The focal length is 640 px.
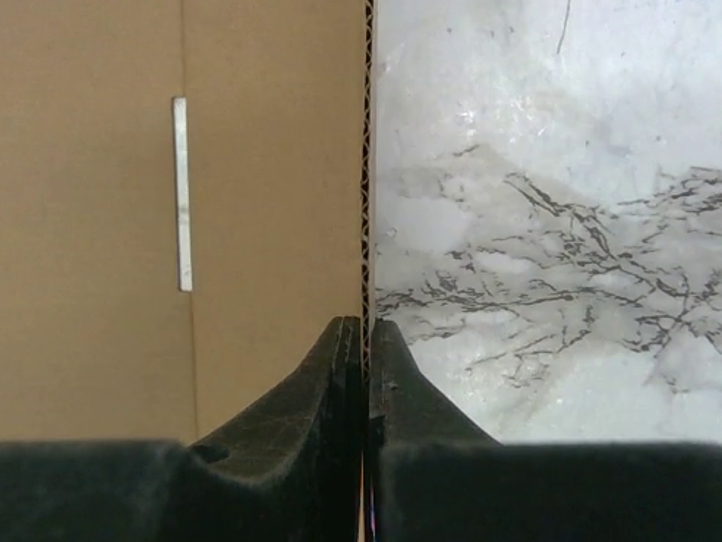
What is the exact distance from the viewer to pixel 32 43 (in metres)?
0.189

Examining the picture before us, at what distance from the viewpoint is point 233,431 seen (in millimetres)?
83

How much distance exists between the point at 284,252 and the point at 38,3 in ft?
0.336

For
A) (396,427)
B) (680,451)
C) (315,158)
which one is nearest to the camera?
(680,451)

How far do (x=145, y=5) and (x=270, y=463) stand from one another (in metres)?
0.164

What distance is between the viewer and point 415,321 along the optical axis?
0.675ft

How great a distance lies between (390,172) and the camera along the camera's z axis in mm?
197

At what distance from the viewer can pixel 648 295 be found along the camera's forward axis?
0.203 meters

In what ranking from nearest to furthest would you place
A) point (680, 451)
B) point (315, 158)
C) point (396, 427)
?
1. point (680, 451)
2. point (396, 427)
3. point (315, 158)

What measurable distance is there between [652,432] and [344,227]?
0.125m

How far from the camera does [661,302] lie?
20.4 cm

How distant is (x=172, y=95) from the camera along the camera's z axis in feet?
0.629

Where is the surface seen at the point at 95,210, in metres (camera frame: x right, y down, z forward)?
(-0.081, -0.019, 0.198)

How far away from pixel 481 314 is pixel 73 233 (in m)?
0.130

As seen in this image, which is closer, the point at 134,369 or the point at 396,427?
the point at 396,427

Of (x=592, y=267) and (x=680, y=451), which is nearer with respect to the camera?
(x=680, y=451)

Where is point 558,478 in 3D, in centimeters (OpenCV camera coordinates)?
(1.0, 1.0, 3.2)

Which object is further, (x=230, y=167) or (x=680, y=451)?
(x=230, y=167)

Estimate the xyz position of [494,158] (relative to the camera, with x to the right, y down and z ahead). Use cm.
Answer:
(4.2, -3.5, 19.6)

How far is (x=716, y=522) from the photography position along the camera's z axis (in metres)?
0.030

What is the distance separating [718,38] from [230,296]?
0.565ft

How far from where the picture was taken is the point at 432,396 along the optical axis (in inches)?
3.75
